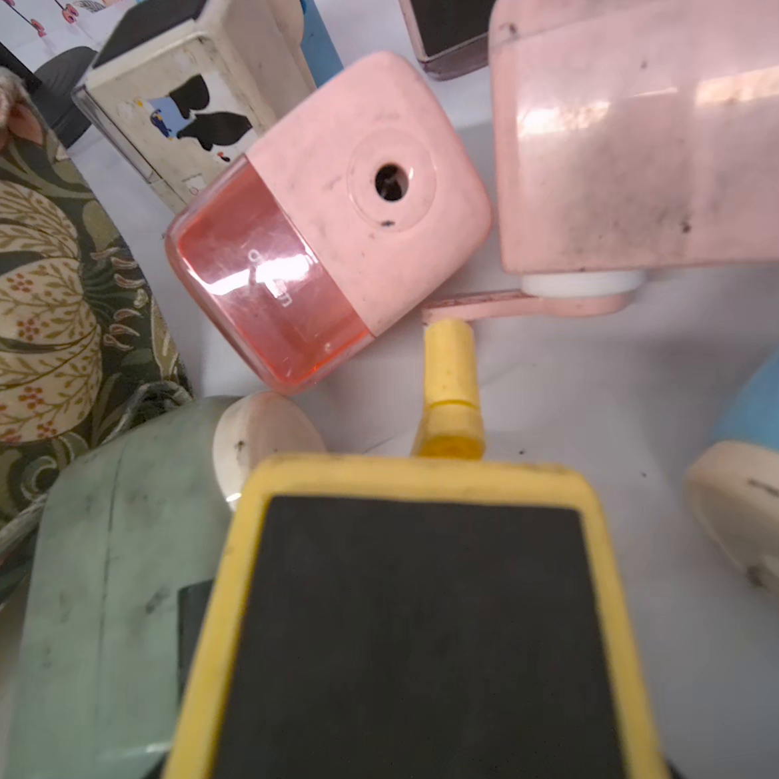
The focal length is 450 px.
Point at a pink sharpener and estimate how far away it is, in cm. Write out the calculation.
Position in the image: (337, 223)
Endpoints: (214, 322), (452, 127)
Span in pixels = sqrt((452 - 214)**2 + (322 - 127)**2) = 308 px
Actual span ~ 7.5 cm
Distance = focal length * actual span / span in pixels = 450 * 7.5 / 308 = 11.0 cm
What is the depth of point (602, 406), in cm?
13.1
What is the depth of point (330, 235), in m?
0.110
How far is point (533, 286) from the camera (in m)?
0.124
